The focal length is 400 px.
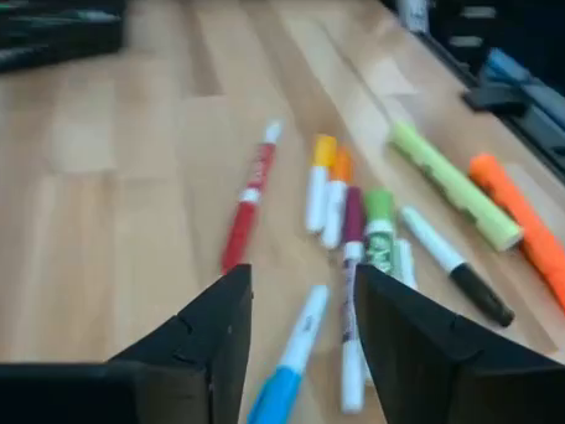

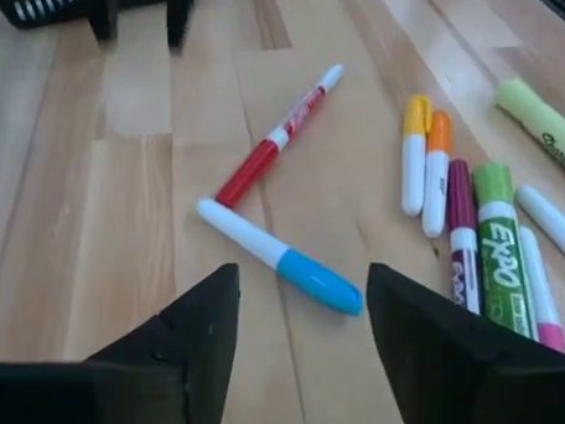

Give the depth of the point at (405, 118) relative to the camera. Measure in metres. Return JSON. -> {"value_m": 0.236}
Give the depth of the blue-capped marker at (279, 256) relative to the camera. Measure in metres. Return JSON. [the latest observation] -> {"value_m": 0.171}
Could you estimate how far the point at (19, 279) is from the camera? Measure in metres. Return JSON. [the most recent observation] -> {"value_m": 0.169}
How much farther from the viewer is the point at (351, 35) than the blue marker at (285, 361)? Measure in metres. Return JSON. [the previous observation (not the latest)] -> {"value_m": 0.255}
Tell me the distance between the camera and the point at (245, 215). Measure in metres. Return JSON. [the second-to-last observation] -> {"value_m": 0.237}
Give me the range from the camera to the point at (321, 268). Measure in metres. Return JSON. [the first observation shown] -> {"value_m": 0.229}
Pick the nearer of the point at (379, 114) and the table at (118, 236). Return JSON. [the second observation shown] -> {"value": "table at (118, 236)"}
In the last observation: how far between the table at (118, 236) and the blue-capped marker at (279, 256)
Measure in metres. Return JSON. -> {"value_m": 0.077}
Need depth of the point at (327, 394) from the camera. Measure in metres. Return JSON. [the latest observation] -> {"value_m": 0.150}
